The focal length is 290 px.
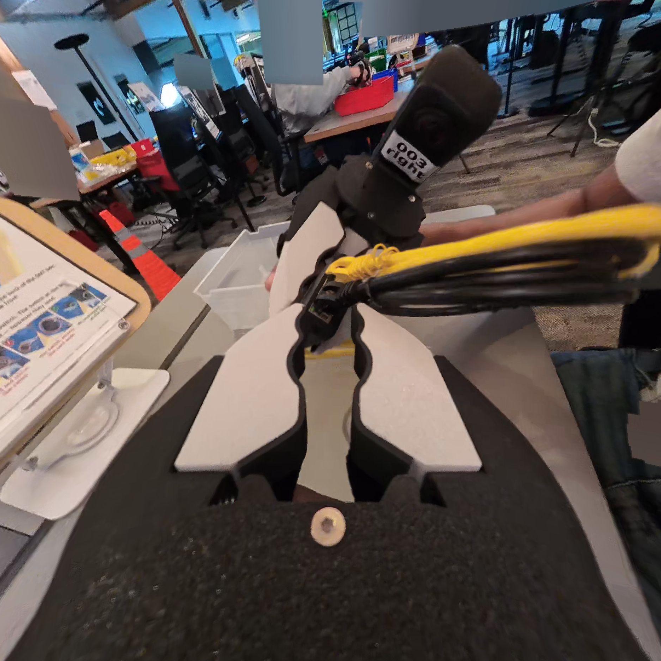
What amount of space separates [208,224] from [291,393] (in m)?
3.565

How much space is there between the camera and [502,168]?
2211 millimetres

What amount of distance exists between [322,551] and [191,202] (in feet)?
9.759

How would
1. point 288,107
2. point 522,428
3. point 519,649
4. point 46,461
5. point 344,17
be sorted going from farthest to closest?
point 344,17 > point 288,107 > point 46,461 > point 522,428 > point 519,649

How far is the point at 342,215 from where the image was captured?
0.200m

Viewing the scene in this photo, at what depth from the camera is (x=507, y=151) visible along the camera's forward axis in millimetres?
2426

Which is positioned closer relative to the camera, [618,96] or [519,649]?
[519,649]

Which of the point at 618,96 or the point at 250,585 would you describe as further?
the point at 618,96

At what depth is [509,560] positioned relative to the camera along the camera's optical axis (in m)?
0.045

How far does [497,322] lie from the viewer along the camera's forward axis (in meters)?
0.385

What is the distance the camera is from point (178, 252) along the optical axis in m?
2.860

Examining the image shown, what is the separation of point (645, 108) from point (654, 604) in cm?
326.9

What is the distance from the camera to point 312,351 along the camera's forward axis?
0.179 m

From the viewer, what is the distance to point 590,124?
2.285 metres

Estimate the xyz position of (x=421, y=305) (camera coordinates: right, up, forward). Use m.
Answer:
(0.035, 0.010, 0.108)

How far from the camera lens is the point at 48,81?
4431 mm

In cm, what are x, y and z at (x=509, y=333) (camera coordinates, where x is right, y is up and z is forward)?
(23.4, -0.3, 36.8)

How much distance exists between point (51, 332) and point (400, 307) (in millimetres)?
435

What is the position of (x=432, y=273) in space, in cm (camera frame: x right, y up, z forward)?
(3.6, 2.0, 9.9)

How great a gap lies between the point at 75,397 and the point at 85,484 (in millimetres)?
217

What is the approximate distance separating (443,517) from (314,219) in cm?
17.9

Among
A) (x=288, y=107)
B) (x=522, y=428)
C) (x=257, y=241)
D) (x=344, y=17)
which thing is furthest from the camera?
(x=344, y=17)
